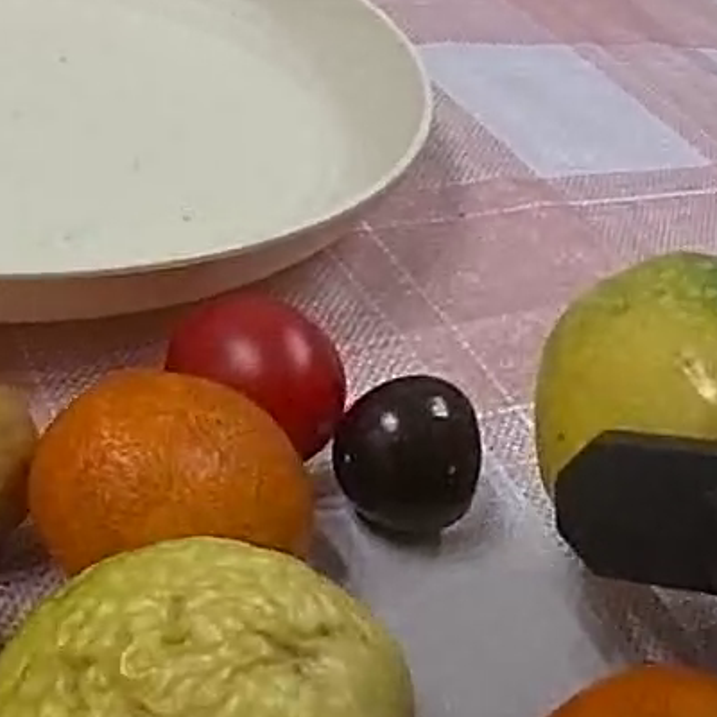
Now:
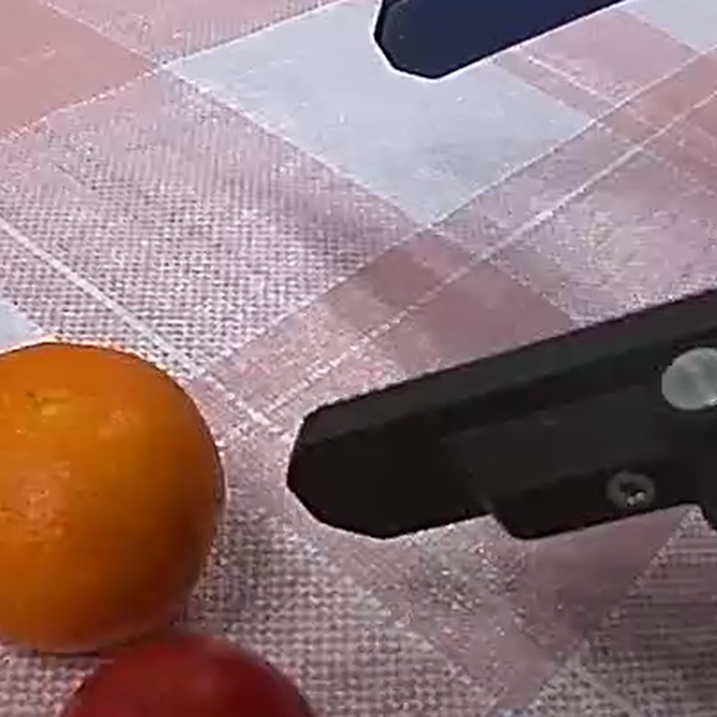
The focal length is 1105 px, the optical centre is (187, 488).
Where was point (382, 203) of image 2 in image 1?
out of view
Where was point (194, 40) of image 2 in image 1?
out of view
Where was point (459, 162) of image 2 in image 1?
out of view
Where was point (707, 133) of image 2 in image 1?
out of view
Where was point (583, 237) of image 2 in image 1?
out of view
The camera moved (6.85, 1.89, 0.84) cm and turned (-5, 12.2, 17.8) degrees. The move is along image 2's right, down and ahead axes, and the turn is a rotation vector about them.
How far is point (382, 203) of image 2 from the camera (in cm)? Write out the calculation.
In image 1: out of view, so can't triangulate
Estimated depth ≈ 24.5 cm
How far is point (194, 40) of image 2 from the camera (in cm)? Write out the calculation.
In image 1: out of view, so can't triangulate
Estimated depth ≈ 28.9 cm
